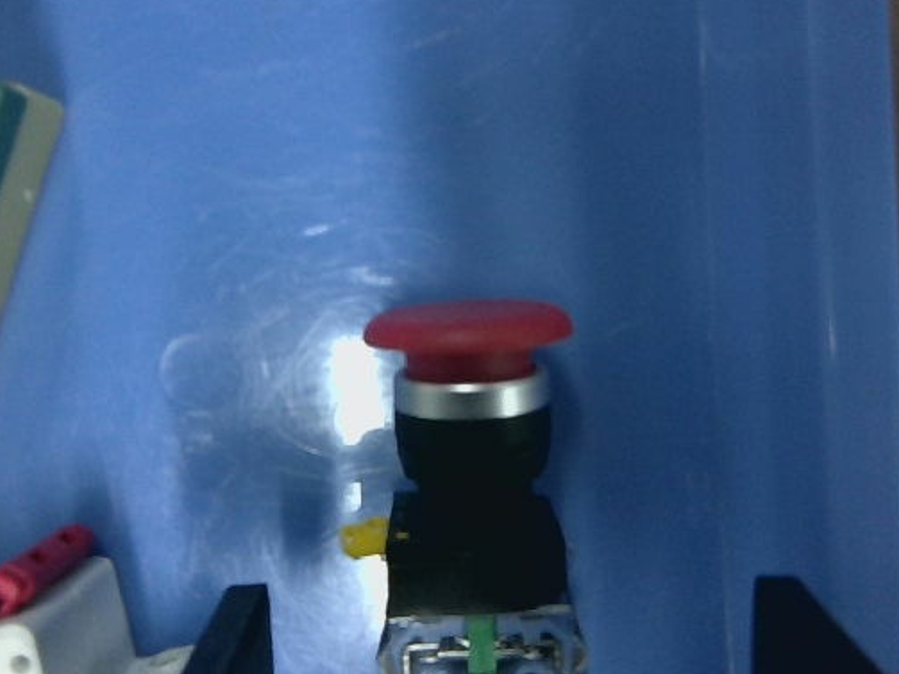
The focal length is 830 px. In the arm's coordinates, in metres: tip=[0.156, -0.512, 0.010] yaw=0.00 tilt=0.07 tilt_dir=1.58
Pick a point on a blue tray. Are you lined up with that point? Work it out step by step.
Blue tray: pixel (358, 95)
Going straight down, the gripper lands at: (504, 601)
Gap right in the image ≈ -0.029 m
Gap up in the image ≈ 0.100 m
Image right, in the arm's axes = (cos(yaw), sin(yaw)) = (cos(0.00), sin(0.00)) = (1.000, 0.000)
Image up, in the arm's axes = (-sin(yaw), cos(yaw)) = (0.000, 1.000)
Move = gap right * image right + gap up * image up = -0.029 * (1.000, 0.000) + 0.100 * (0.000, 1.000) = (-0.029, 0.100) m
Goal = tip + move = (0.156, -0.512) + (-0.029, 0.100) = (0.127, -0.412) m
Length of the move = sqrt((-0.029)^2 + 0.100^2) = 0.104 m
Lined up (within 0.02 m)? 0.104 >= 0.02, so no
